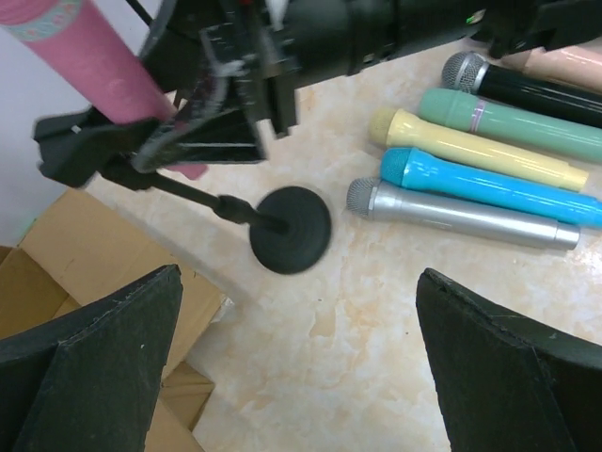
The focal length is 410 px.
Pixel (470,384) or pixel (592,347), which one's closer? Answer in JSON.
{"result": "pixel (592,347)"}
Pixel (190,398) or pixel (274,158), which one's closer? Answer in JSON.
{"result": "pixel (190,398)"}
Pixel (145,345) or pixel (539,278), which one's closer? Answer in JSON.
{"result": "pixel (145,345)"}
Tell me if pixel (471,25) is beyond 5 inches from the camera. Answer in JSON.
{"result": true}
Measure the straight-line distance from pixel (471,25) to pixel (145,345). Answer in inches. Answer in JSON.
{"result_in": 8.3}
